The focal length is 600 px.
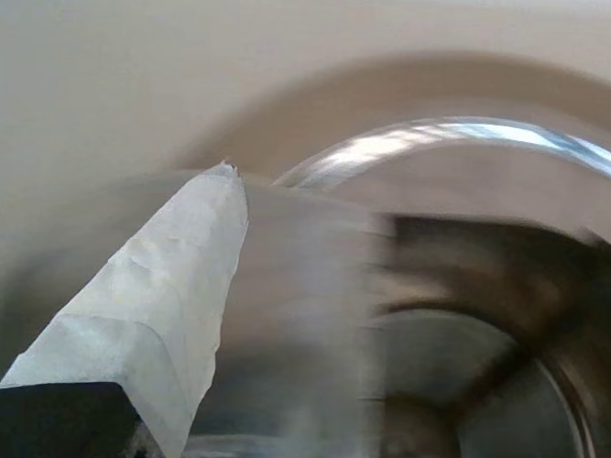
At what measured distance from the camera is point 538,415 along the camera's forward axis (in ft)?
0.709

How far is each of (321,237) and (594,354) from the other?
0.119 metres

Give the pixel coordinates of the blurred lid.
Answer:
[297,289]

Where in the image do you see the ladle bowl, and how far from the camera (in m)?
(417, 451), 0.214 m

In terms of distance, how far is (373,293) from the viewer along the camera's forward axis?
238 mm

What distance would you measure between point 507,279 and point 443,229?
0.110 feet

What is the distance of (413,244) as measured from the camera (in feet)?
0.803

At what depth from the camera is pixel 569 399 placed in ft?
0.712

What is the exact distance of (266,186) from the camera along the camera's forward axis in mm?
257

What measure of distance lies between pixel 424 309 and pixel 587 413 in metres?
0.075

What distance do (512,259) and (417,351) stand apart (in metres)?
0.055

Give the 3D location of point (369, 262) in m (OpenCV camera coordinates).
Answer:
(0.027, 0.014, 0.242)

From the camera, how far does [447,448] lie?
0.215 meters

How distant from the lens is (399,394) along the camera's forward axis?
225 mm

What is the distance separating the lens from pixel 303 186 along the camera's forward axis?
0.257 meters

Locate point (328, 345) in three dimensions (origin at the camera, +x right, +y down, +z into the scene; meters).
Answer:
(0.009, 0.044, 0.229)
